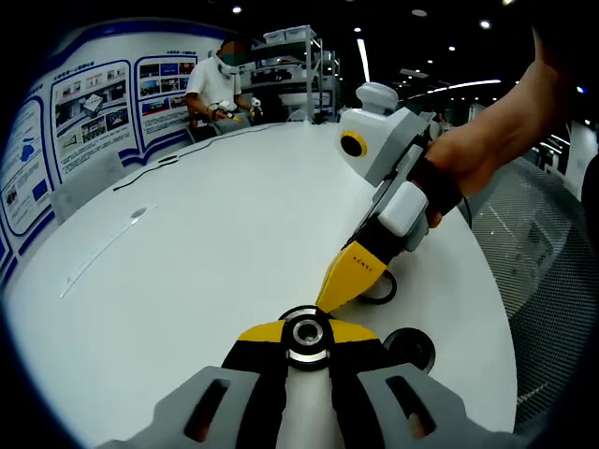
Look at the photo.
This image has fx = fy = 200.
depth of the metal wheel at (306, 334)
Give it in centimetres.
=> Approx. 12.5 cm
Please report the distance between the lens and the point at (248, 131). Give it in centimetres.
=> Approx. 115.1 cm
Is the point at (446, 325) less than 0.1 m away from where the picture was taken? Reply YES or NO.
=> NO
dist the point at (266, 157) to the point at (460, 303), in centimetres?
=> Approx. 54.7 cm
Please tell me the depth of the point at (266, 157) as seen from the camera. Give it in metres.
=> Approx. 0.532 m
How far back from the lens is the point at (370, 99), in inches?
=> Approx. 5.4 in
